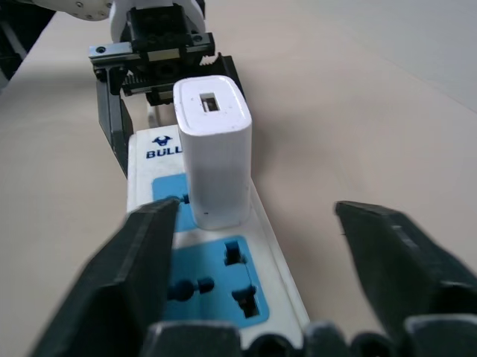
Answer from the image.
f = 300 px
Q: What's the minimum gripper opening that fits around the white charger?
A. 23 mm
B. 98 mm
C. 48 mm
A: A
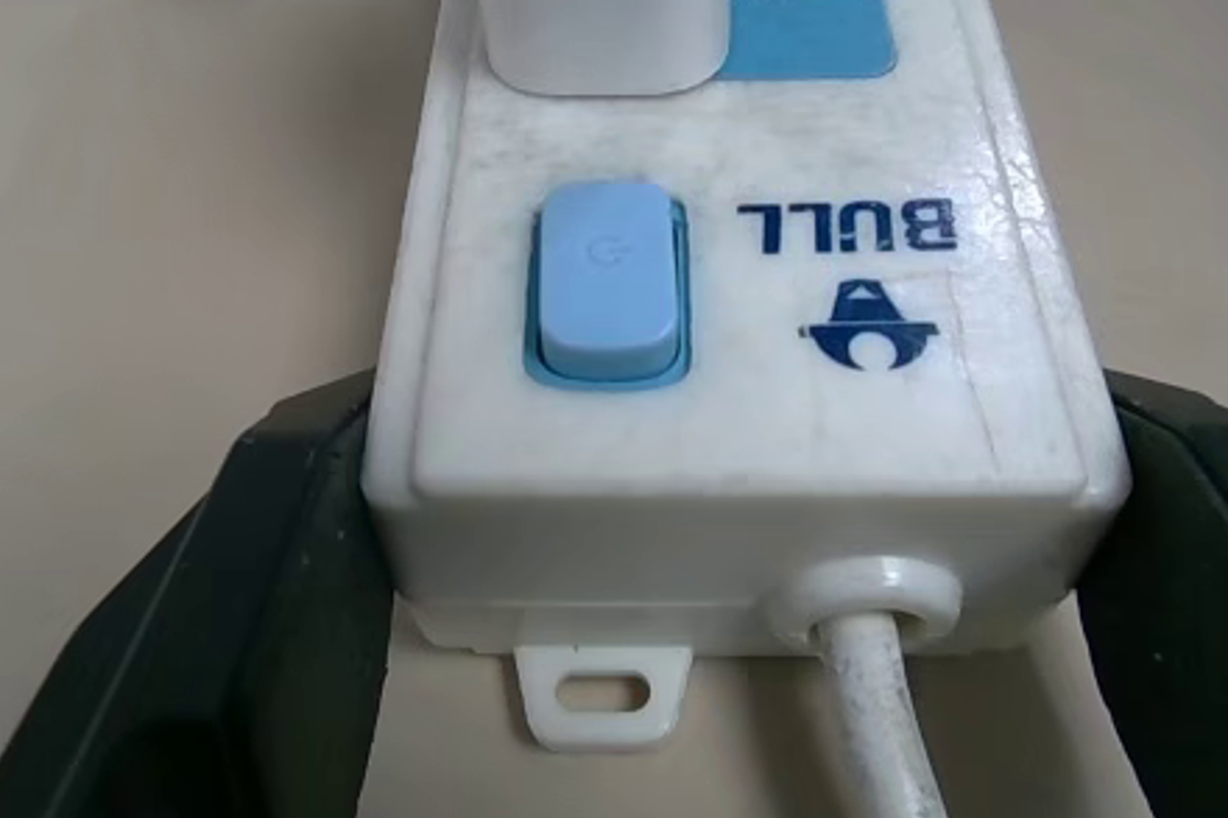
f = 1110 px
Q: What's the minimum gripper opening that fits around the blue switch?
A: 13 mm
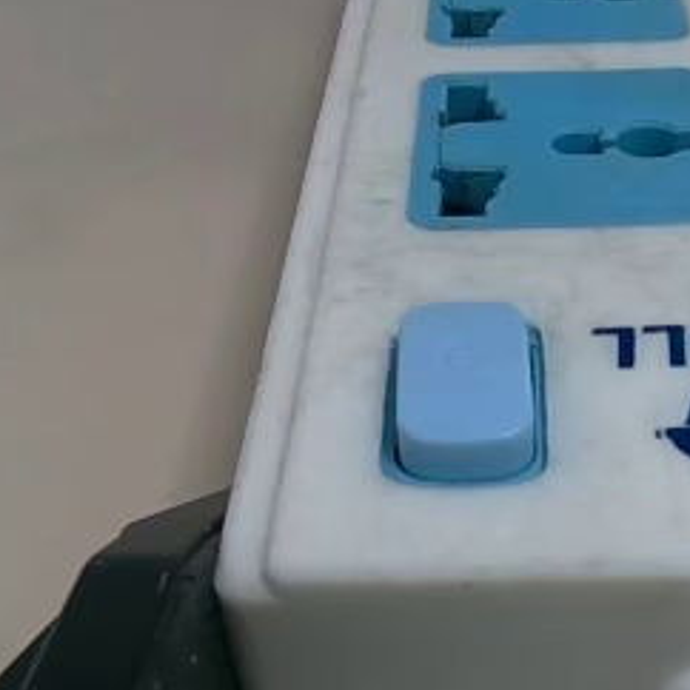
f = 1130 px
Q: What's the minimum gripper opening that fits around the pale blue switch?
A: 12 mm
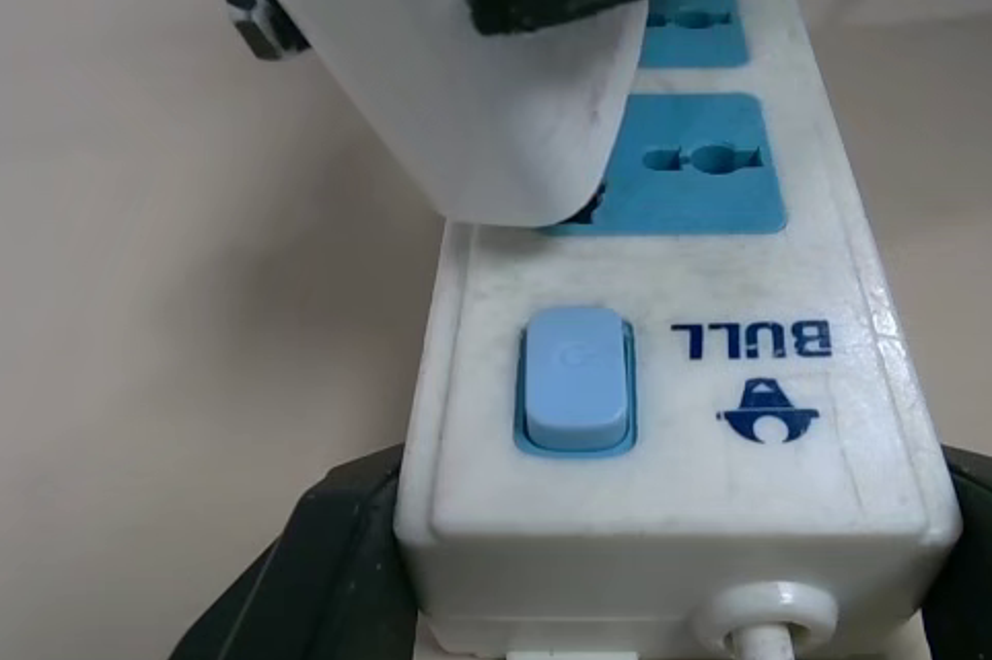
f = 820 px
Q: What's the minimum gripper opening that fits around the switch?
A: 12 mm
